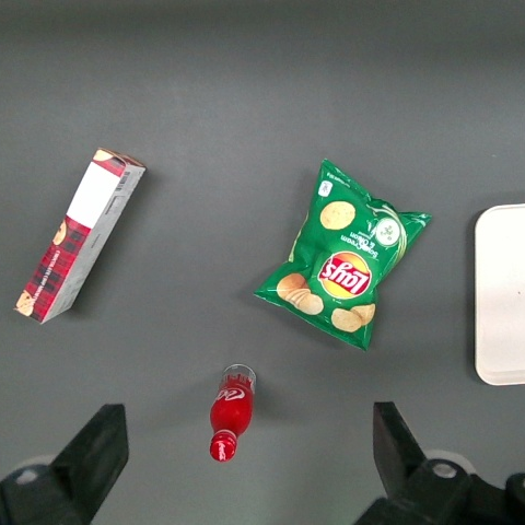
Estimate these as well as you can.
Input: Depth to the red cookie box, please. Round it. Use a full sentence.
Output: The distance from the camera to the red cookie box comes out to 0.51 m.
Input: Determine the length of the red cookie box. Round it. Use a full sentence.
Output: Lengthwise, the red cookie box comes in at around 0.23 m.
